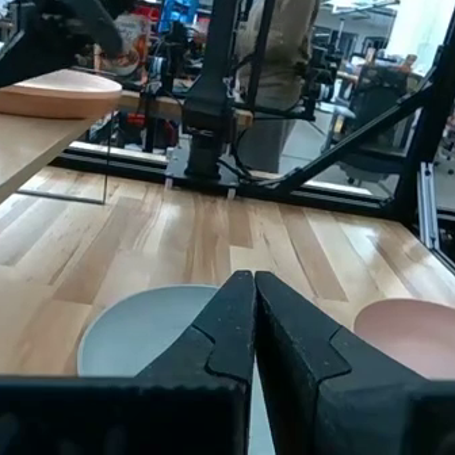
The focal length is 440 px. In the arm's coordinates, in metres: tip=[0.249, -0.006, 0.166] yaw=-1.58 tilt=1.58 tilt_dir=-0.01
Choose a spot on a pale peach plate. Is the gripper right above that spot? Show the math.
Pale peach plate: at (72, 95)
Going straight down, the gripper lands: below the image
Gap right in the image: about -0.155 m
Gap up in the image: about 0.343 m
Image right, in the arm's axes = (cos(yaw), sin(yaw)) = (cos(-1.58), sin(-1.58)) = (-0.009, -1.000)
Image up, in the arm's axes = (-sin(yaw), cos(yaw)) = (1.000, -0.009)
Move = gap right * image right + gap up * image up = -0.155 * (-0.009, -1.000) + 0.343 * (1.000, -0.009) = (0.344, 0.152) m
Goal = tip + move = (0.249, -0.006) + (0.344, 0.152) = (0.593, 0.146) m
Distance to move = sqrt(0.344^2 + 0.152^2) = 0.376 m
Lined up (within 0.02 m)? 0.376 >= 0.02, so no
